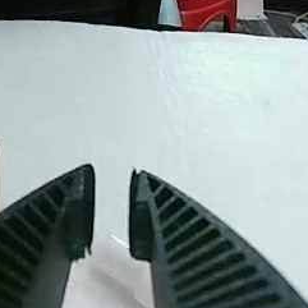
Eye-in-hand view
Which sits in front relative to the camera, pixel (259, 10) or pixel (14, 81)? pixel (14, 81)
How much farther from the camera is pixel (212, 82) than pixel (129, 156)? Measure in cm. 8.2
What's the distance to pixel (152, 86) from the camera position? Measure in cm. 42.6
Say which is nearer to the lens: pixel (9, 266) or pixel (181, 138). pixel (9, 266)
